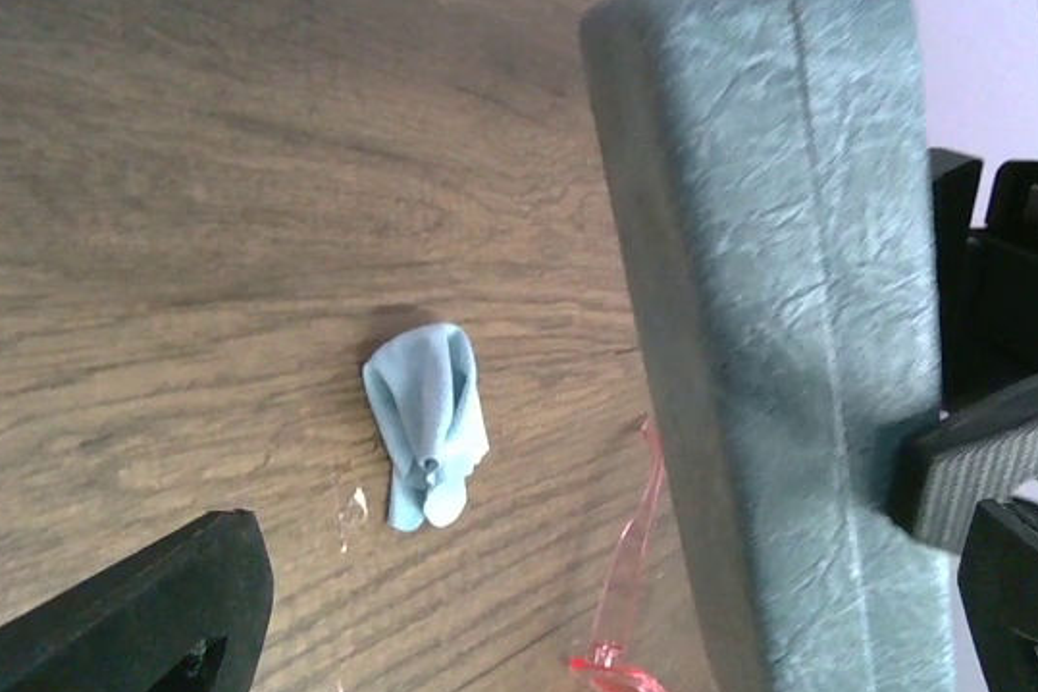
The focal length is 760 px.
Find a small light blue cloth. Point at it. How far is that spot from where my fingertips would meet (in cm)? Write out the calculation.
Where the fingertips would meet: at (615, 551), depth: about 9.5 cm
Small light blue cloth: at (420, 380), depth: about 29.0 cm
Forward = object depth - fingertip depth = 29.0 - 9.5 = 19.5 cm
Right of the fingertips: about -7.4 cm
Down from the fingertips: about 0.5 cm
Distance = sqrt(forward^2 + right^2 + down^2) = sqrt(19.5^2 + (-7.4)^2 + 0.5^2) = 20.9 cm
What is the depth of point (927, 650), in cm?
11.9
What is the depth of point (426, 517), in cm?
29.8
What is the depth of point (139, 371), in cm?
22.8
